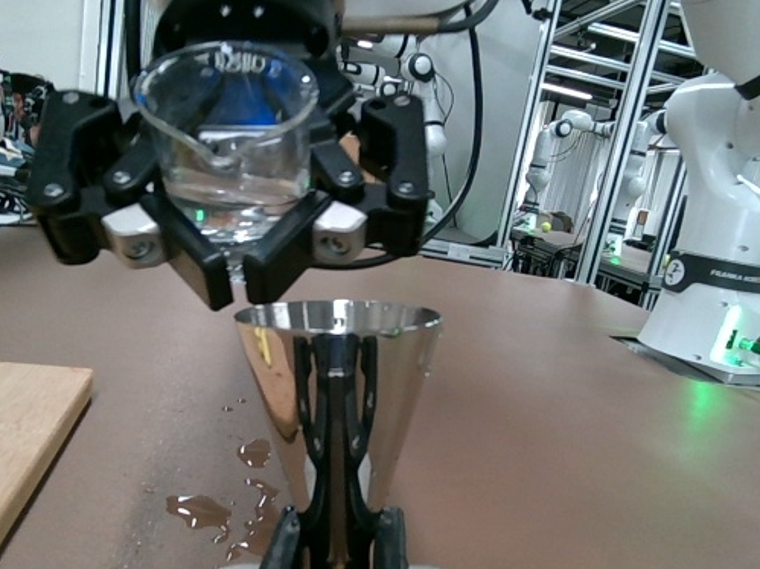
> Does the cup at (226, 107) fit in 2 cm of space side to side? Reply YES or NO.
NO
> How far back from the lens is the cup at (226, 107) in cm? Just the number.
18.6
